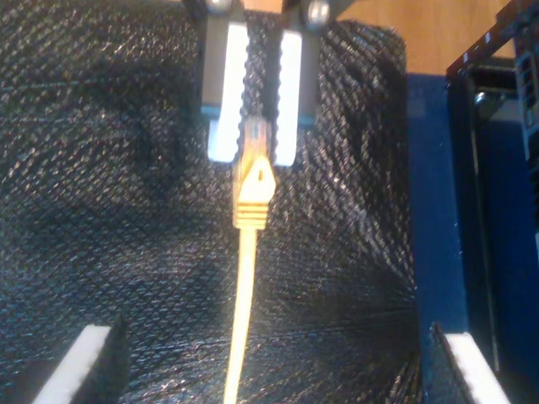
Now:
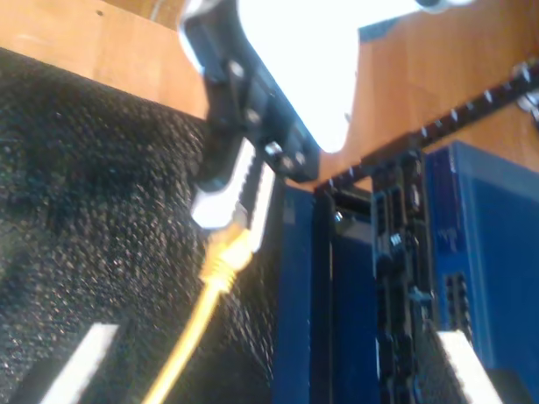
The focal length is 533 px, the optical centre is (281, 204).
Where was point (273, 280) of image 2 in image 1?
[402, 183]
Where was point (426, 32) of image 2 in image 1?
out of view
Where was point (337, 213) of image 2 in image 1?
[480, 94]
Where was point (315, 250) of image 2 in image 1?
[455, 142]
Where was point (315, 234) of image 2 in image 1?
[453, 124]
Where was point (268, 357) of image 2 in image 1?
[408, 267]
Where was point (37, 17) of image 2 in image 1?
out of view
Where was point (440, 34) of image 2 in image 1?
out of view
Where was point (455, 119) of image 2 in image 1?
out of view
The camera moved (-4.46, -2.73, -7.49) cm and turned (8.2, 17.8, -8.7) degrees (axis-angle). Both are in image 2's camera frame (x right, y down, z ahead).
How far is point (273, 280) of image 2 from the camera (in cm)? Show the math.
Match in image 1: (402, 183)
Lens distortion: small
Without the rotation = (402, 183) rotated by (-8.2, -17.8, 8.7) degrees = (231, 265)
Disparity in x = 231 - 273 = -42 px
Pixels from centre = 231 - 281 = -50 px
Depth = (focal length · move right - pixels from centre · move ahead) / disparity = (533 · (-4.46) - (-50) · (-7.49)) / (-42) = (-2377.18 - 374.5) / (-42) = -2751.68 / (-42) = 65.5 cm
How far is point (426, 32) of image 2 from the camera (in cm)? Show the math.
Match in image 1: out of view, so can't triangulate
Depth by eye ≈ 239.7 cm
